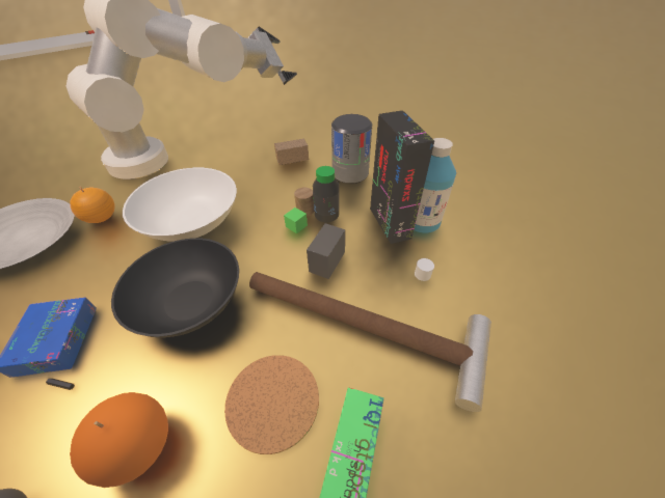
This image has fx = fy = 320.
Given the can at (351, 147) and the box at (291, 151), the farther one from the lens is the box.
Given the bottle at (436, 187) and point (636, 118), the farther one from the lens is point (636, 118).
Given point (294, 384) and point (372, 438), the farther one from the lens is point (294, 384).
